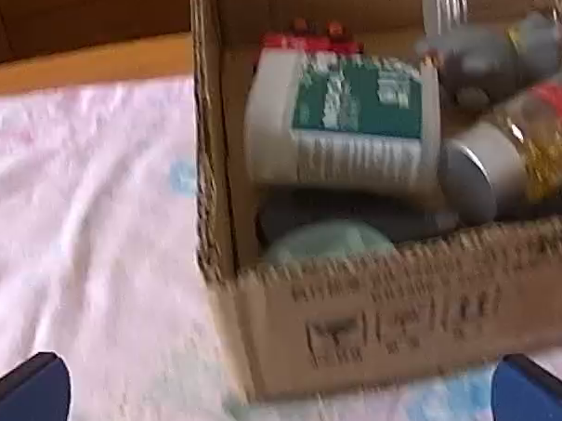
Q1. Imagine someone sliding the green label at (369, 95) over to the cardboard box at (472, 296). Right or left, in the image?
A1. right

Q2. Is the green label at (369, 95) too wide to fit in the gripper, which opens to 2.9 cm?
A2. yes

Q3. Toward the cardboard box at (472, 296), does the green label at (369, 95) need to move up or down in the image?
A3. down

